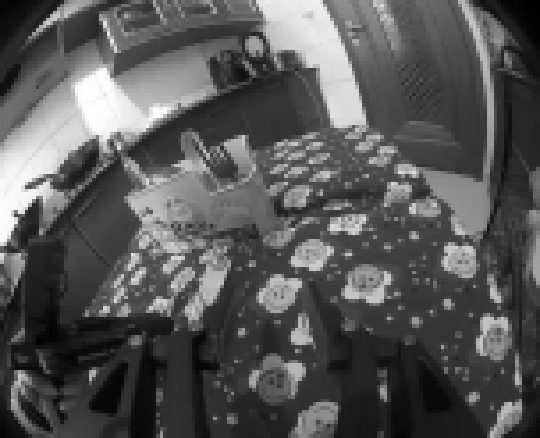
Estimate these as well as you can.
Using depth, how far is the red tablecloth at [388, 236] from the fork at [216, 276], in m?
Around 0.178m, point to point.

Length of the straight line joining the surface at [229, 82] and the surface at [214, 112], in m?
Around 0.390m, point to point.

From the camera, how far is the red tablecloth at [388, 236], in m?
Close to 0.168m.

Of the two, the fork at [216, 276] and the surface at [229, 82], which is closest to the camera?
Looks like the fork at [216, 276].

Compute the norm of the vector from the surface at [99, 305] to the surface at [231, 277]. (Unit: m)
0.303m or so.

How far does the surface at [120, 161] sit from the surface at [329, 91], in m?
I get 1.374m.

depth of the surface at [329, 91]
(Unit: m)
It's roughly 1.180m from the lens.

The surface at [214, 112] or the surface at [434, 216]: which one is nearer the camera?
The surface at [434, 216] is closer to the camera.

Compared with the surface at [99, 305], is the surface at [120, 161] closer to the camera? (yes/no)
no

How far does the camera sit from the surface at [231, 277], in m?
0.209m or so.

